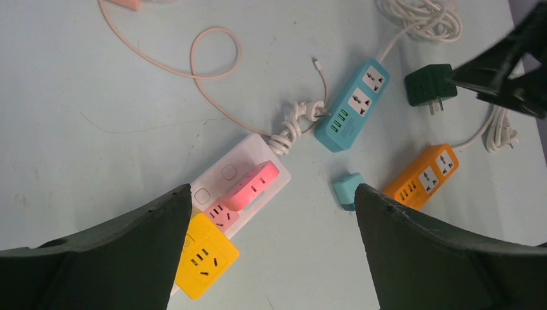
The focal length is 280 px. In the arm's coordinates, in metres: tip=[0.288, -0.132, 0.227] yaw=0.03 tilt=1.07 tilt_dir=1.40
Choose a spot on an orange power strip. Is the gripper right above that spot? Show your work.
Orange power strip: pixel (429, 170)
Spot straight below the gripper: (222, 196)
Gap right in the image: about 0.339 m
Gap up in the image: about 0.044 m
Image right, in the arm's axes = (cos(yaw), sin(yaw)) = (cos(0.03), sin(0.03)) = (1.000, 0.030)
Image up, in the arm's axes = (-sin(yaw), cos(yaw)) = (-0.030, 1.000)
Move = gap right * image right + gap up * image up = 0.339 * (1.000, 0.030) + 0.044 * (-0.030, 1.000) = (0.338, 0.054) m
Goal = tip + move = (0.288, -0.132) + (0.338, 0.054) = (0.626, -0.078) m
Length of the move = sqrt(0.338^2 + 0.054^2) = 0.342 m
Lined up (within 0.02 m)? 0.342 >= 0.02, so no
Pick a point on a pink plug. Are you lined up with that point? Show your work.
Pink plug: pixel (262, 174)
Spot straight below the gripper: (222, 196)
Gap right in the image: about 0.037 m
Gap up in the image: about 0.022 m
Image right, in the arm's axes = (cos(yaw), sin(yaw)) = (cos(0.03), sin(0.03)) = (1.000, 0.030)
Image up, in the arm's axes = (-sin(yaw), cos(yaw)) = (-0.030, 1.000)
Move = gap right * image right + gap up * image up = 0.037 * (1.000, 0.030) + 0.022 * (-0.030, 1.000) = (0.036, 0.023) m
Goal = tip + move = (0.288, -0.132) + (0.036, 0.023) = (0.324, -0.109) m
Length of the move = sqrt(0.036^2 + 0.023^2) = 0.043 m
Lined up (within 0.02 m)? 0.043 >= 0.02, so no
